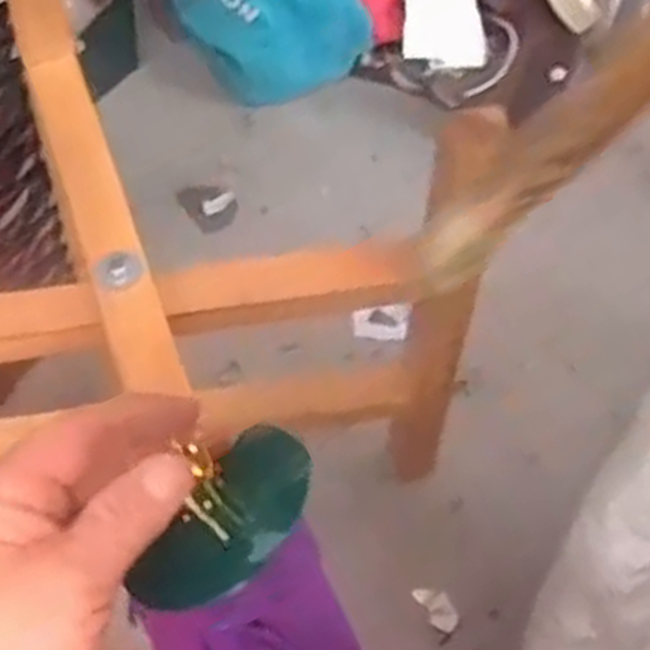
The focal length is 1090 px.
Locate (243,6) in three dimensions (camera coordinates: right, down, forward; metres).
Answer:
(-0.069, -0.270, 0.920)

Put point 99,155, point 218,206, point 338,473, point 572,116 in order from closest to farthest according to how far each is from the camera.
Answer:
point 572,116 → point 99,155 → point 338,473 → point 218,206

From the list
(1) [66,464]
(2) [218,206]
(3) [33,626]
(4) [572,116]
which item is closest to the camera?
(4) [572,116]

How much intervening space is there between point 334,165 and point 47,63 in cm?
38.7

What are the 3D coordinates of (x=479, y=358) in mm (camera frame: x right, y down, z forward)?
(121, 26, 862)

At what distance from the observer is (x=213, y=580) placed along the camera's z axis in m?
0.373

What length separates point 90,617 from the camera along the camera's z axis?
31.1 centimetres

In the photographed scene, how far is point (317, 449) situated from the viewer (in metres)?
0.796

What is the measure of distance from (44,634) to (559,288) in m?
0.617

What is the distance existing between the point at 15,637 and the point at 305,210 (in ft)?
2.150

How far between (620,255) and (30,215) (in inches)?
17.50

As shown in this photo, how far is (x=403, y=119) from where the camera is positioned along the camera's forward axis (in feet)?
3.228

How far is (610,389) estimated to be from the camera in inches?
33.23

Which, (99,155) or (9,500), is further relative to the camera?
(99,155)

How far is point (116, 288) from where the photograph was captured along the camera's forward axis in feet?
1.781

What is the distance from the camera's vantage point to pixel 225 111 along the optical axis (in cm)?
96.8

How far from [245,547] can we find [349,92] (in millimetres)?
700

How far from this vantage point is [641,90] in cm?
24.9

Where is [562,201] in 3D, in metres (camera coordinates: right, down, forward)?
(0.184, -0.096, 0.858)

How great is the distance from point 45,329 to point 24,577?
29.2cm

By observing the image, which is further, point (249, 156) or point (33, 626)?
point (249, 156)

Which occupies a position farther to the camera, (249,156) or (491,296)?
(249,156)

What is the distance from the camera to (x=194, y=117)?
0.965m
